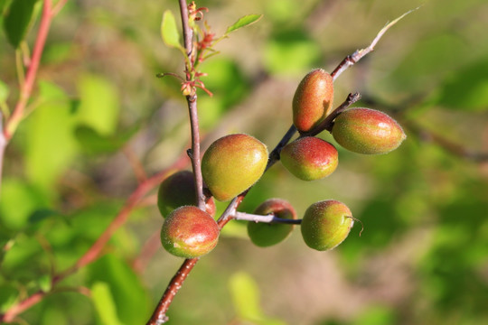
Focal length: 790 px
> From this photo, how wide is the unripe green apricot at 367,131?
0.6 inches.
> How much is the width of the fruit stem at 265,218?
0.1 inches.
> Along whichever side is longest, how long is the fruit stem at 265,218?
0.9 inches.
> Longest side of the fruit cluster at 295,157 — how long?
3.4 inches.
> Let me know the length of the unripe green apricot at 367,131.
1.0 inches.
